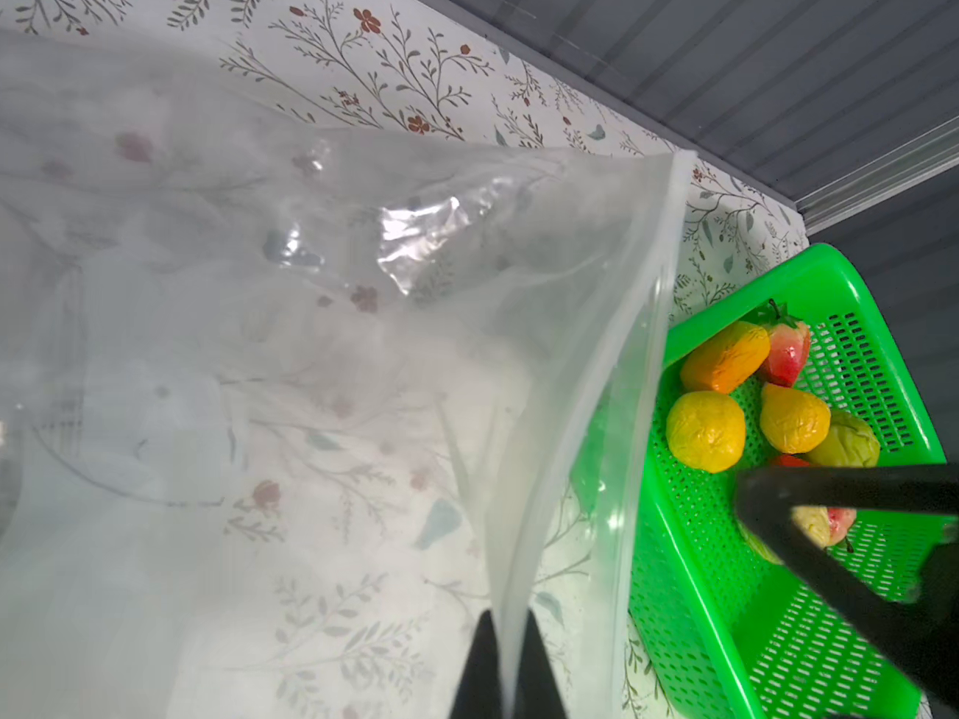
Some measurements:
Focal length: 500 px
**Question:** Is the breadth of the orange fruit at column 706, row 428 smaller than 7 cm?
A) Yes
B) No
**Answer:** A)

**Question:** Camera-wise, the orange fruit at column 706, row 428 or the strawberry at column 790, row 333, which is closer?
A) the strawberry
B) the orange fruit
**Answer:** B)

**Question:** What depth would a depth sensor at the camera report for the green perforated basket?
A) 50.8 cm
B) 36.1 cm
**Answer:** B)

